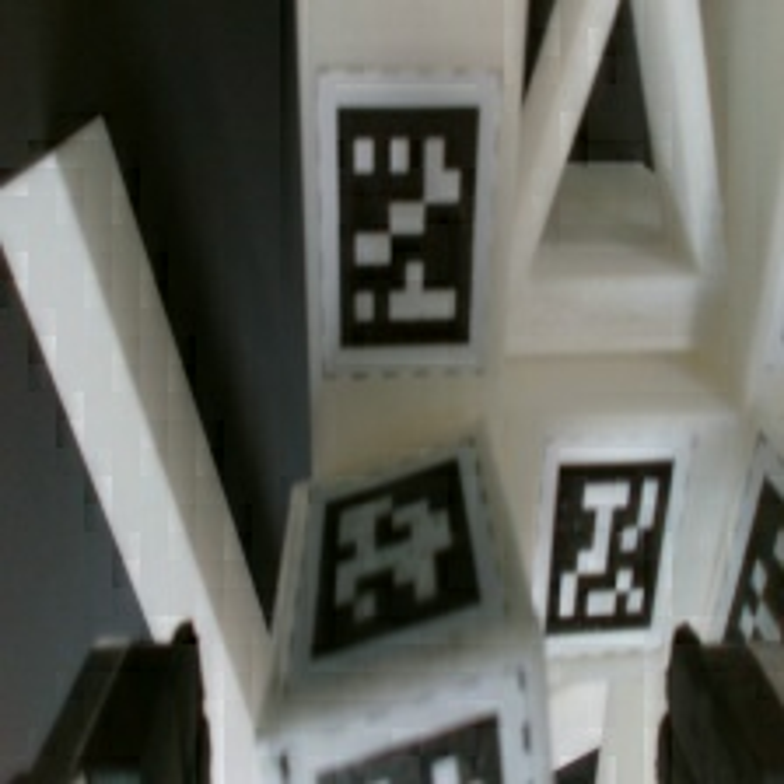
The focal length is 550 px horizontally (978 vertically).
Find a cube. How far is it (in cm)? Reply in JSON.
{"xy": [411, 649], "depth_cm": 5.9}
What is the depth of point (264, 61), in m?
0.168
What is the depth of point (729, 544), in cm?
9.2
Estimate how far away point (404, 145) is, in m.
0.075
